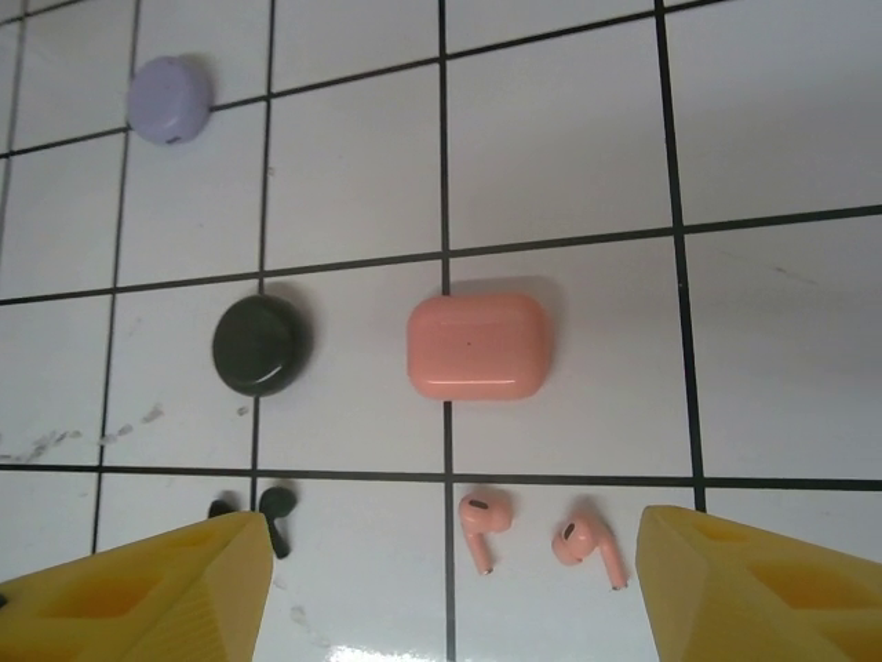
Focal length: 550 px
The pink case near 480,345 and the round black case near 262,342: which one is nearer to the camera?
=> Pretty sure it's the pink case.
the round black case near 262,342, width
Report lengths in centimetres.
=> Maybe 4.7 cm.
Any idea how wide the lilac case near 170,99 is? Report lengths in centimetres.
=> About 4.8 cm.
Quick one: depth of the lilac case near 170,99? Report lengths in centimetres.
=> About 29.2 cm from the camera.
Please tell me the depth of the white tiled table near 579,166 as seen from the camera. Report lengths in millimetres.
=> 238 mm from the camera.
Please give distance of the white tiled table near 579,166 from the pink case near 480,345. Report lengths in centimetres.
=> Best guess: 9.2 cm.
